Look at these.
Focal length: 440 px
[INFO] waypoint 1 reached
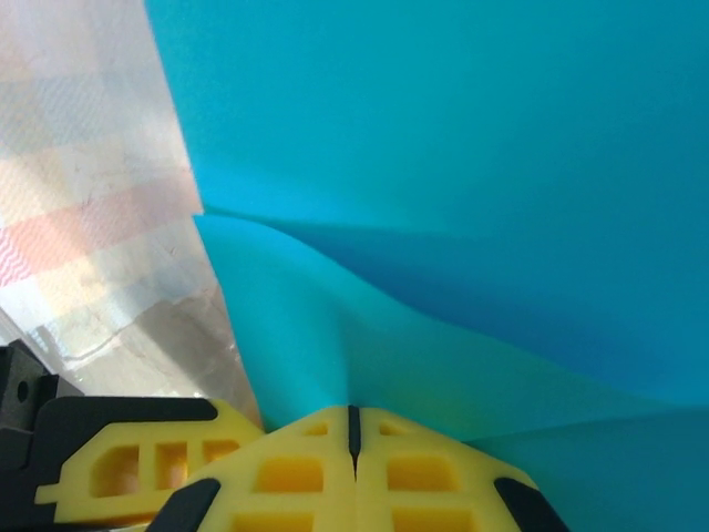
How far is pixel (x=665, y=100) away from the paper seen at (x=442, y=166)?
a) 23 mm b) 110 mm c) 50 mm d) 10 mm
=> a
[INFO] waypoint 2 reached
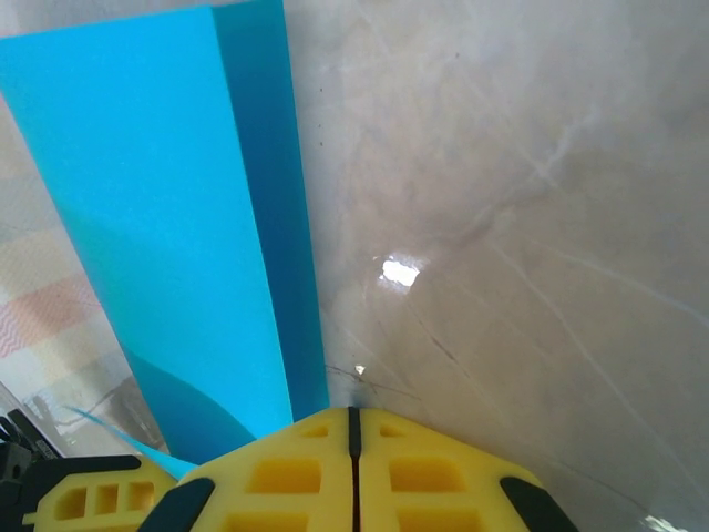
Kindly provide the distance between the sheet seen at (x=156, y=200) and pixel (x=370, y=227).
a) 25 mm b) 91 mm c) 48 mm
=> c
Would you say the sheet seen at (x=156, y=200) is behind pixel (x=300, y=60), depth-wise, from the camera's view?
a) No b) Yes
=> b
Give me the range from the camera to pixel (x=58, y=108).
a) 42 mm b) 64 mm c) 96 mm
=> c
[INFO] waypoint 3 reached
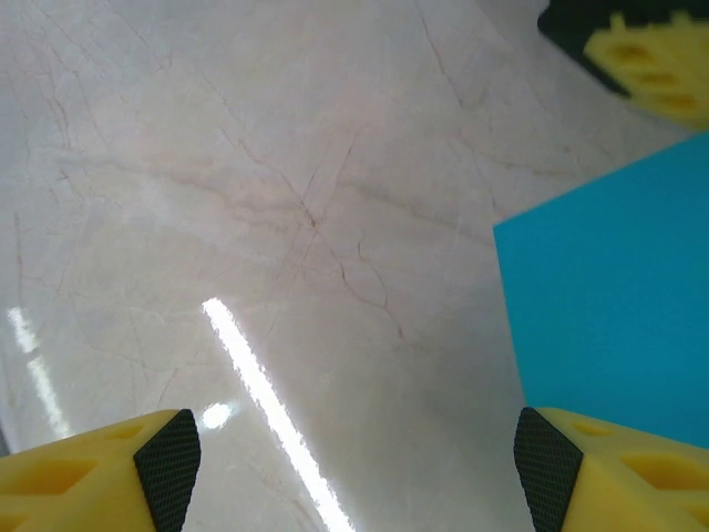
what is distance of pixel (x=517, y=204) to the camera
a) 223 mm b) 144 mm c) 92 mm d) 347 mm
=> b
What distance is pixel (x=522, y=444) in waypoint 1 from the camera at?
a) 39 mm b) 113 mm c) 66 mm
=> c
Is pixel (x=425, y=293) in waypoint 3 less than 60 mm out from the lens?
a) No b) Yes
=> a
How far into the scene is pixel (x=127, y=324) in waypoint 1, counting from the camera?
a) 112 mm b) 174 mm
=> b
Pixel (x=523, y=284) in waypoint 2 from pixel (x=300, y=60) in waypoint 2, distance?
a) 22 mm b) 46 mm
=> b
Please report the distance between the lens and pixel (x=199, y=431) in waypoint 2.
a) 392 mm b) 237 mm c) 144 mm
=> c
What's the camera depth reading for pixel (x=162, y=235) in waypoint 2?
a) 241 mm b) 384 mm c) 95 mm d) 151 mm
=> c
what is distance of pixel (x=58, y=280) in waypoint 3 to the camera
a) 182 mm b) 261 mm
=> a
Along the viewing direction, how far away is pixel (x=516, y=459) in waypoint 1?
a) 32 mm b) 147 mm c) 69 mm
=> c
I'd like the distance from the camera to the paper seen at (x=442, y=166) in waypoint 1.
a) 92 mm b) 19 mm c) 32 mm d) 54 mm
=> d
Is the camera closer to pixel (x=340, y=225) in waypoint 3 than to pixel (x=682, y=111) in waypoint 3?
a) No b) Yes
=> a
